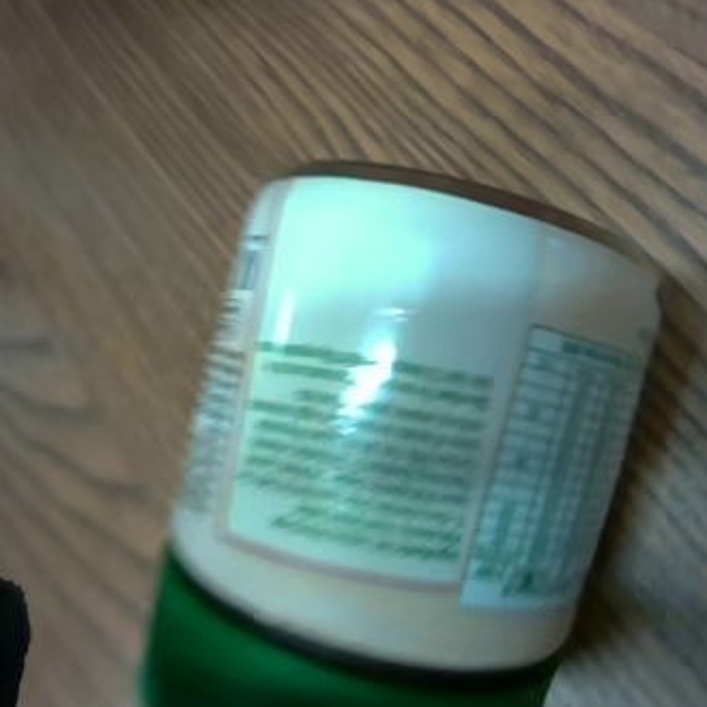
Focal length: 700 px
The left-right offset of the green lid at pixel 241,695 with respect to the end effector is 0.7 inches left.
